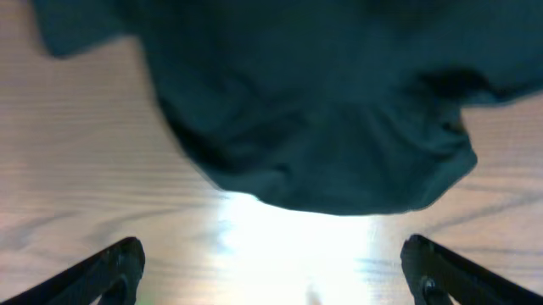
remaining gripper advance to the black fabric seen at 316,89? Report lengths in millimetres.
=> 127 mm
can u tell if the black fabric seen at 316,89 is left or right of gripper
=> Right
